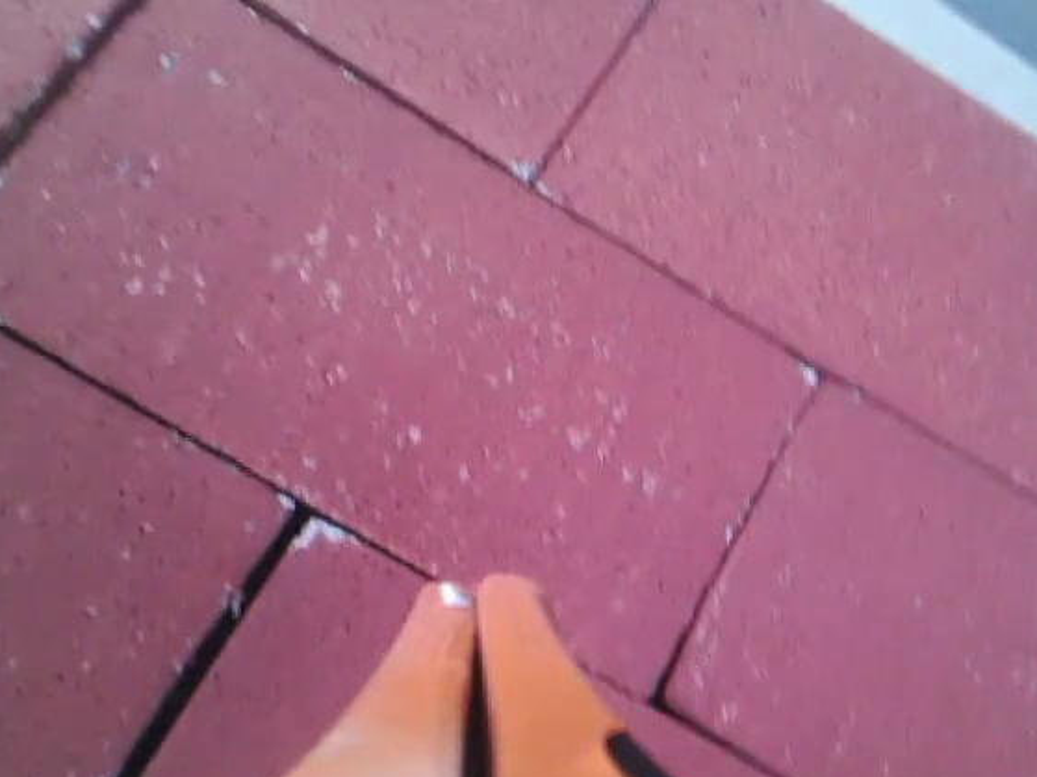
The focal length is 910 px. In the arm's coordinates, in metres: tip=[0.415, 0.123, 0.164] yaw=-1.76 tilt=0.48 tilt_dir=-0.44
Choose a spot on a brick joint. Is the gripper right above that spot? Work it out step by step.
Brick joint: pixel (360, 538)
Going straight down, the gripper lands at: (411, 573)
Gap right in the picture ≈ -0.014 m
Gap up in the picture ≈ 0.010 m
Picture right, in the arm's axes = (cos(yaw), sin(yaw)) = (cos(-1.76), sin(-1.76)) = (-0.188, -0.982)
Picture up, in the arm's axes = (-sin(yaw), cos(yaw)) = (0.982, -0.188)
Move = gap right * picture right + gap up * picture up = -0.014 * (-0.188, -0.982) + 0.010 * (0.982, -0.188) = (0.012, 0.012) m
Goal = tip + move = (0.415, 0.123) + (0.012, 0.012) = (0.427, 0.135) m
Length of the move = sqrt(0.012^2 + 0.012^2) = 0.017 m
Lined up (within 0.02 m)? 0.017 < 0.02, so yes
